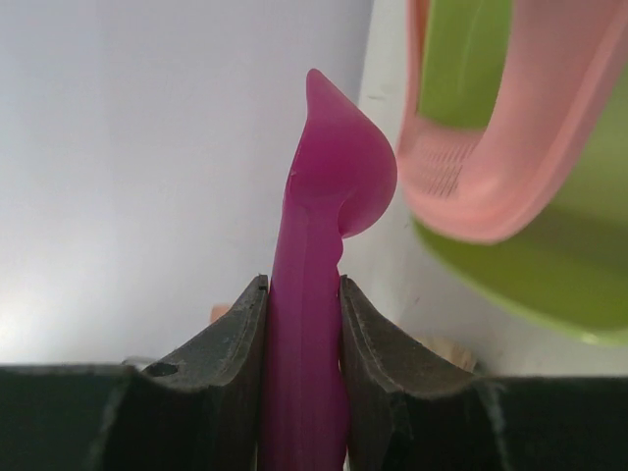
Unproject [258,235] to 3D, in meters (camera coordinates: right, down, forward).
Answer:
(-0.119, -0.001, 0.906)

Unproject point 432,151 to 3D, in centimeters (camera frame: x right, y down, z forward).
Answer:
(9.7, -6.9, 34.8)

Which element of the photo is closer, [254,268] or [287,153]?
[287,153]

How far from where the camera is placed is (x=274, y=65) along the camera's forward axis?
77.3 cm

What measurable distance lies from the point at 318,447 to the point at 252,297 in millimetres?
43

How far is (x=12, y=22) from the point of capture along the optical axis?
25.49 inches

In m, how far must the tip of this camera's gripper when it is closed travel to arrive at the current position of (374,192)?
0.046

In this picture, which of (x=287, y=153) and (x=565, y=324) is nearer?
(x=565, y=324)

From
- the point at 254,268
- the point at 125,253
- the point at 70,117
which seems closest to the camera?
the point at 70,117

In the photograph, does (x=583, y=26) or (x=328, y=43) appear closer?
(x=583, y=26)

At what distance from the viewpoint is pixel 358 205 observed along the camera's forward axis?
0.162 metres

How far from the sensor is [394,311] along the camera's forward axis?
635 millimetres

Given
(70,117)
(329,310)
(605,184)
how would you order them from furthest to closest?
(70,117)
(605,184)
(329,310)

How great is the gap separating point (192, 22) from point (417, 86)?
483 millimetres

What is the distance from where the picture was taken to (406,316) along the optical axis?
599mm

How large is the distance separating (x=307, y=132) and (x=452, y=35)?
11.97 inches

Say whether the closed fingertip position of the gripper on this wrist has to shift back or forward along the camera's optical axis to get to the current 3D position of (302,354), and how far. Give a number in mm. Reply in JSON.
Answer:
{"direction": "back", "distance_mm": 38}

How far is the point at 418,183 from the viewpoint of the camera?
344 mm

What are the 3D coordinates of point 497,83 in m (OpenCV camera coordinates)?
(0.180, -0.149, 0.416)

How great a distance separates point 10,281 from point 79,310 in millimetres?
138

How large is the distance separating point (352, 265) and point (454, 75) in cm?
45.0

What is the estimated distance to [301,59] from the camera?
780 mm

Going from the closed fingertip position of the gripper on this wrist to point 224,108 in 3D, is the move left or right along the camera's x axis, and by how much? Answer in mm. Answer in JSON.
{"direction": "left", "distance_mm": 164}

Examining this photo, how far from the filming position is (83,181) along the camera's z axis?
2.527 ft

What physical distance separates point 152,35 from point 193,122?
0.155 m

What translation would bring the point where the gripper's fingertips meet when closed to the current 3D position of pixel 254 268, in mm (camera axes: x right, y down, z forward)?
(-128, 56, 787)

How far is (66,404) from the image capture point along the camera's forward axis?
3.2 cm
